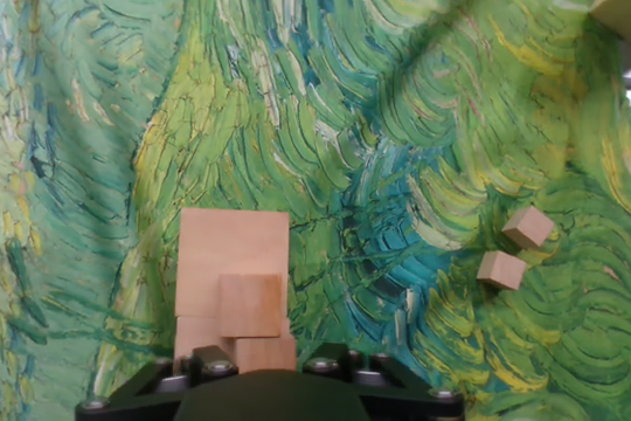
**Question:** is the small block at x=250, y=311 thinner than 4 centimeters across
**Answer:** yes

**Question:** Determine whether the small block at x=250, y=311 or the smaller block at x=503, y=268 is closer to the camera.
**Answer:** It's the small block.

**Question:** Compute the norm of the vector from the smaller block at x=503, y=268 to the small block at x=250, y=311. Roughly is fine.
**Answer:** Around 0.18 meters.

